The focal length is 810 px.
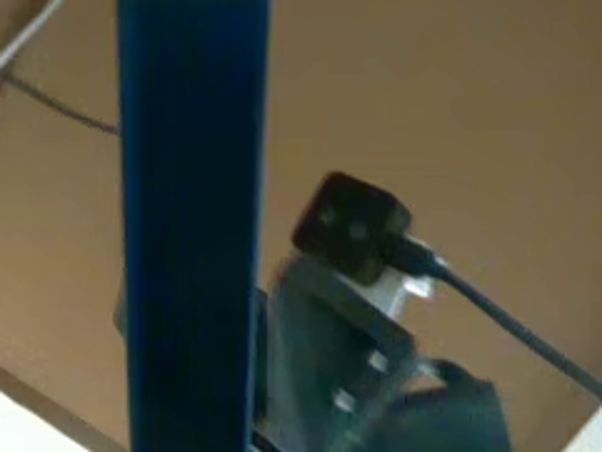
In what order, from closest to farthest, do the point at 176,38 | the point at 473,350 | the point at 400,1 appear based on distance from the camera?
1. the point at 176,38
2. the point at 400,1
3. the point at 473,350

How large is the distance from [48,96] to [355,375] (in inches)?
28.77

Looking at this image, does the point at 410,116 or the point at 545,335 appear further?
the point at 545,335

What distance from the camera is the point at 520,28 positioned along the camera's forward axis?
0.92m

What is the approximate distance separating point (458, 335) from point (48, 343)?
1.697 ft

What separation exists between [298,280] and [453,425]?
5.42 inches

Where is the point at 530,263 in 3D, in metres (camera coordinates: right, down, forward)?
(0.264, 0.044, 0.982)

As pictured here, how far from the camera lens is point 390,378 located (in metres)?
0.32

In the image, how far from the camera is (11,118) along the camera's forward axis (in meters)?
0.95

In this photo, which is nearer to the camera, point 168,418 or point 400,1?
point 168,418

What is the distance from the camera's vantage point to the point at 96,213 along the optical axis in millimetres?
983

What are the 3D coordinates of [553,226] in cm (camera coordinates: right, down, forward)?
(28.7, 0.0, 97.3)

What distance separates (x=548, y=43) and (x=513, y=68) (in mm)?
45

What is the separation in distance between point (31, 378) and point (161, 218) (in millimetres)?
1064

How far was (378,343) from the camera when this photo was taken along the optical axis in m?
0.31

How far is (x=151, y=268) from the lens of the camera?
6.1 cm

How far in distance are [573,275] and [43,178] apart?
25.32 inches

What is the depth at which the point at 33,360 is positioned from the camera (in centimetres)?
103.8

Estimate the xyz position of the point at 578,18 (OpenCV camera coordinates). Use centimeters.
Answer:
(29.8, -22.5, 92.0)

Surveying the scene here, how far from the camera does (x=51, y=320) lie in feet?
3.35

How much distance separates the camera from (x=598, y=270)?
0.99 metres

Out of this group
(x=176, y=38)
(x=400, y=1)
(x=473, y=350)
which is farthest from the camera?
(x=473, y=350)
